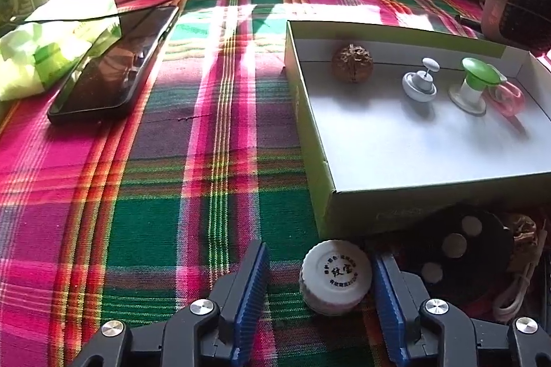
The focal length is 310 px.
Hey, can you tell me if the walnut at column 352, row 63 is narrower than 40 millimetres? True or false? True.
Should the shallow white cardboard box at column 386, row 158 be moved right or left so that it lands in the horizontal middle of the photo? Left.
